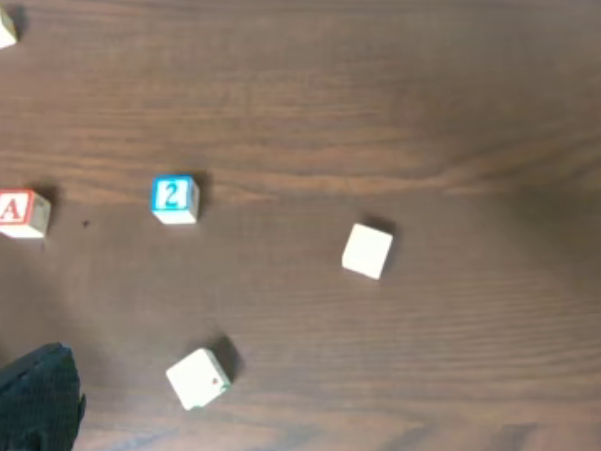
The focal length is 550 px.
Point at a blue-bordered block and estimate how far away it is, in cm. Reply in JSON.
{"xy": [175, 195], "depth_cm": 43.3}
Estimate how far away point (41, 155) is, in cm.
48.3
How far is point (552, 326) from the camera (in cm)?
42.2
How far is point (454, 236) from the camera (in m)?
0.450
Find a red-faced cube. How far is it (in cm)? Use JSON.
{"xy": [21, 207], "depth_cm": 43.2}
